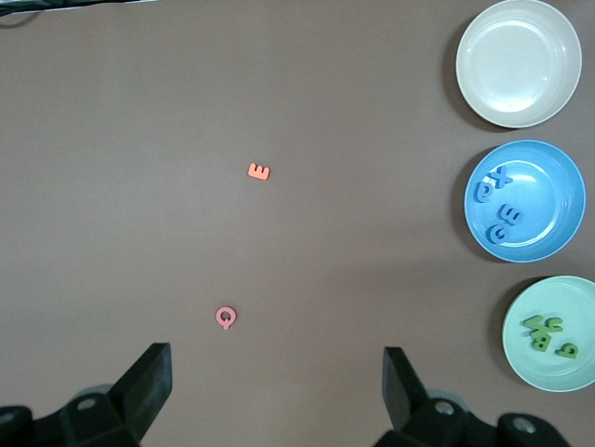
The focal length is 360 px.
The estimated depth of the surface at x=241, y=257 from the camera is 61 cm.
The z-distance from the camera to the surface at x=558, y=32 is 58 cm.
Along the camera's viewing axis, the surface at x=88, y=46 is 59 cm out.
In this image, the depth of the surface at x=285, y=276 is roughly 61 cm.
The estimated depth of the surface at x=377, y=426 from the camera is 63 cm.
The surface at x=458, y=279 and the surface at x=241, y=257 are 37 cm apart.
